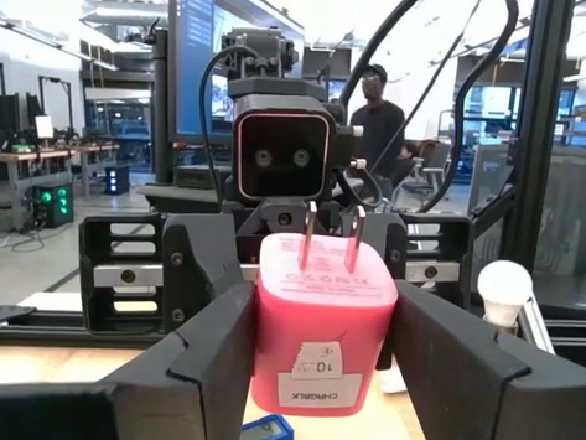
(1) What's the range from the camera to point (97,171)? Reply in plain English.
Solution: The camera is 553.1 cm from point (97,171).
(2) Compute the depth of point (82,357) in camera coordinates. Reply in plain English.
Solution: Somewhere near 50.7 cm.
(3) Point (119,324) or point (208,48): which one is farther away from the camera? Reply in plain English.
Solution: That's point (208,48).
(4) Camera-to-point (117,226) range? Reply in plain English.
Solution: Depth: 18.8 cm.
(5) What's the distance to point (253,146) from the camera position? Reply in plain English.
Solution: About 19.9 cm from the camera.
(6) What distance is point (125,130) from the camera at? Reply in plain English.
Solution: Roughly 574.2 cm from the viewpoint.
